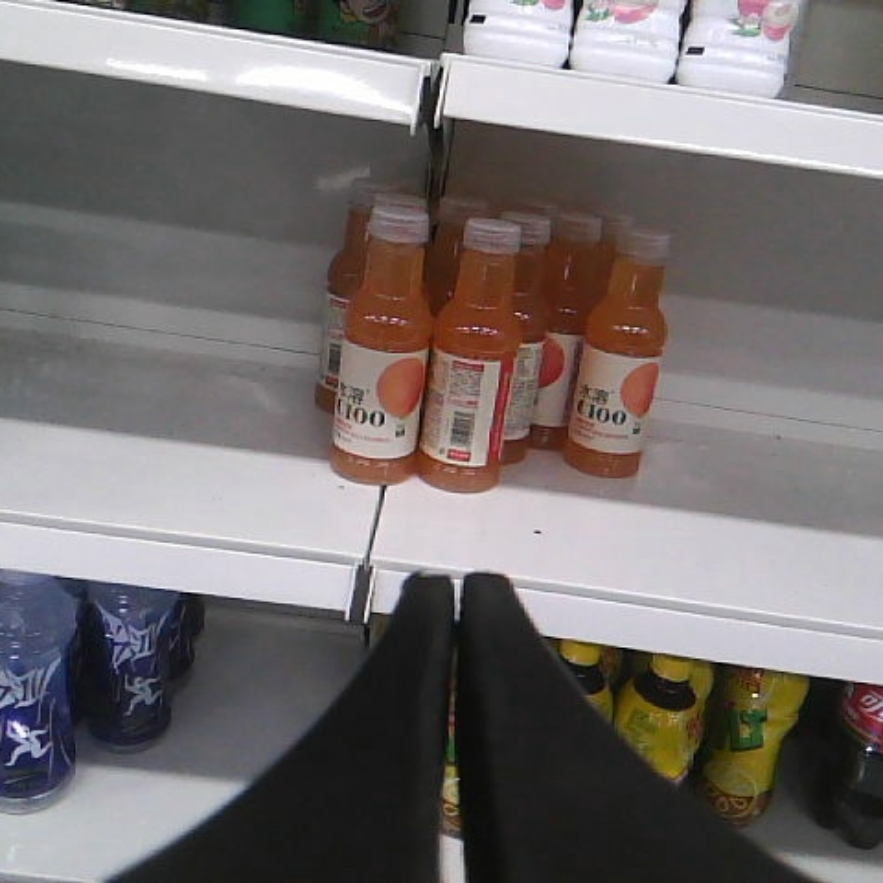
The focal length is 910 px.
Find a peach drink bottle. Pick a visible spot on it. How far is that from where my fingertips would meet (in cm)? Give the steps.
Where the fingertips would meet: at (456, 640), depth: about 12.0 cm
Peach drink bottle: at (626, 326), depth: about 70.5 cm
Forward = object depth - fingertip depth = 70.5 - 12.0 = 58.5 cm
Right of the fingertips: about 13.2 cm
Down from the fingertips: about -9.7 cm
Straight-line distance = sqrt(forward^2 + right^2 + down^2) = sqrt(58.5^2 + 13.2^2 + (-9.7)^2) = 60.8 cm
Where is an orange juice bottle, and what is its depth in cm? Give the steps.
Position in the image: (479, 339)
Opposite edges: (457, 489), (492, 219)
Size in pixels = sqrt((492 - 457)^2 + (489 - 219)^2) = 272 px
Actual size: about 19.7 cm
Depth = focal length * actual size / size in pixels = 910 * 19.7 / 272 = 65.9 cm
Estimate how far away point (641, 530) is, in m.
0.661
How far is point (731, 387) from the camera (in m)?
0.881
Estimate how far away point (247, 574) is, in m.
0.568
